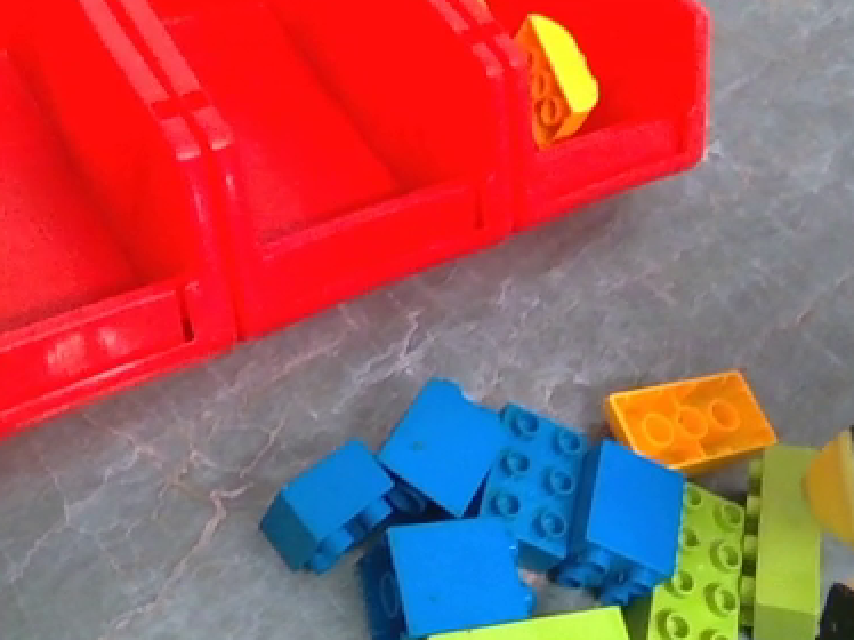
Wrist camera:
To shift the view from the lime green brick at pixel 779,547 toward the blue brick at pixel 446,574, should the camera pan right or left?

left

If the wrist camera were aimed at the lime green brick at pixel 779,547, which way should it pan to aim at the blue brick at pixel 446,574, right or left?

left

